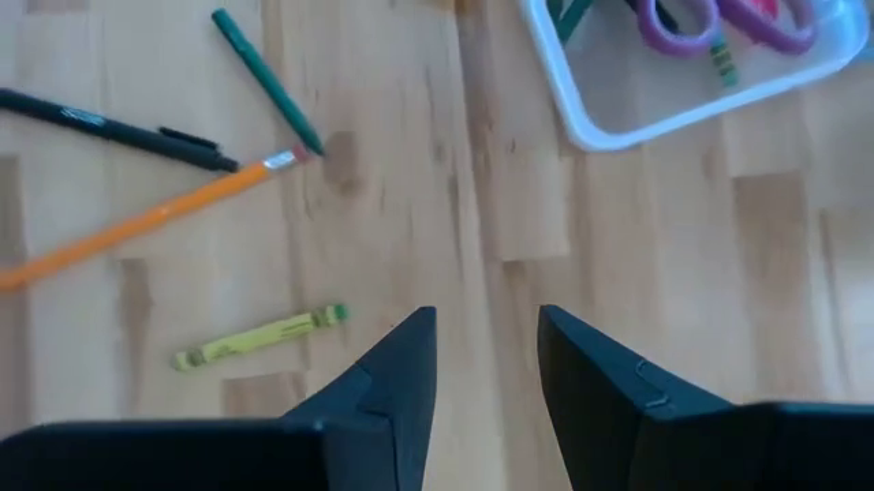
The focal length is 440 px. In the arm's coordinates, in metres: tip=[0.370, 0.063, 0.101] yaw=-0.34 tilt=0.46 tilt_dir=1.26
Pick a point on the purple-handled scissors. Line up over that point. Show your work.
Purple-handled scissors: at (683, 21)
Spot straight below the gripper: (469, 306)
Gap right in the image: about 0.111 m
Gap up in the image: about 0.148 m
Image right, in the arm's axes = (cos(yaw), sin(yaw)) = (cos(-0.34), sin(-0.34)) = (0.943, -0.333)
Image up, in the arm's axes = (-sin(yaw), cos(yaw)) = (0.333, 0.943)
Move = gap right * image right + gap up * image up = 0.111 * (0.943, -0.333) + 0.148 * (0.333, 0.943) = (0.154, 0.103) m
Target = tip + move = (0.370, 0.063) + (0.154, 0.103) = (0.524, 0.166) m
Distance to move = sqrt(0.154^2 + 0.103^2) = 0.185 m
Lined up to begin with (within 0.02 m)? 0.185 >= 0.02, so no
